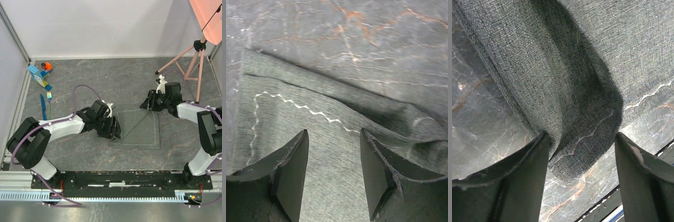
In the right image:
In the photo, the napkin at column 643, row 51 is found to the right of the gripper.
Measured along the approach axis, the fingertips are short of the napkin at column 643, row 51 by 7.8 cm.
